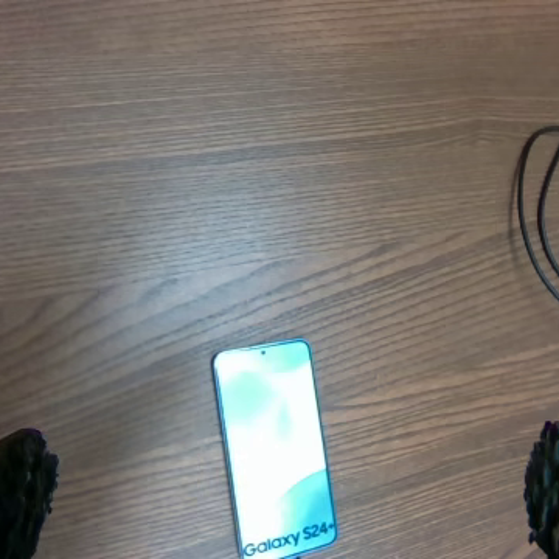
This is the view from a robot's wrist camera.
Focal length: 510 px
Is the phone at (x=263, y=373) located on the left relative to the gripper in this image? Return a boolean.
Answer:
true
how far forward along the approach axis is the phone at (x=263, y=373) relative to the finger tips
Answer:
0.239 metres
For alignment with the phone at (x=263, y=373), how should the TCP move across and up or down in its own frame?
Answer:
0.026 metres to the left / 0.157 metres down
